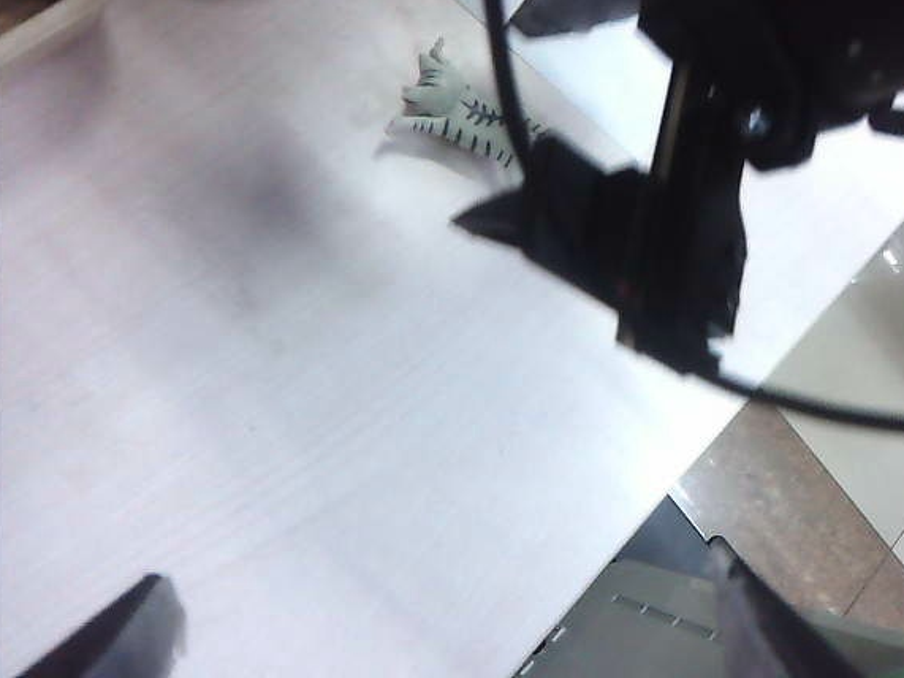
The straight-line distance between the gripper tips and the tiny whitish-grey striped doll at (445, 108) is 19.8 centimeters.
